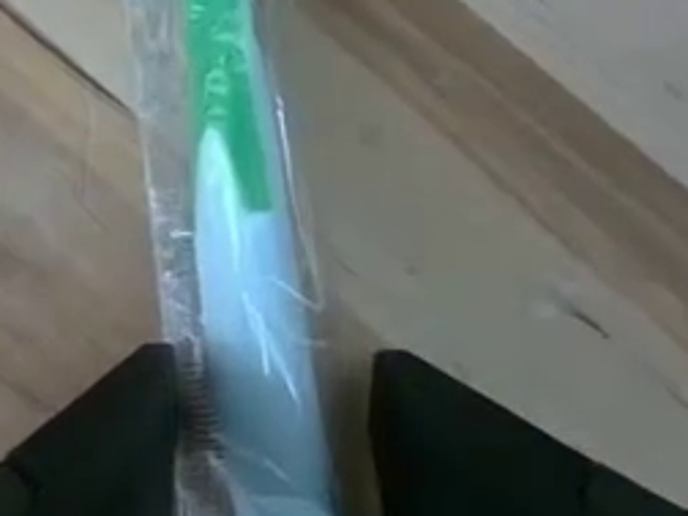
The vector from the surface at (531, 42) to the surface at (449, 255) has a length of 3.0 centimeters.
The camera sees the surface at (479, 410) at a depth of 8.8 centimeters.
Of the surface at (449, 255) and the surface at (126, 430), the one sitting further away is the surface at (449, 255).
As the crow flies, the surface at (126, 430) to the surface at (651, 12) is 8.5 centimeters.
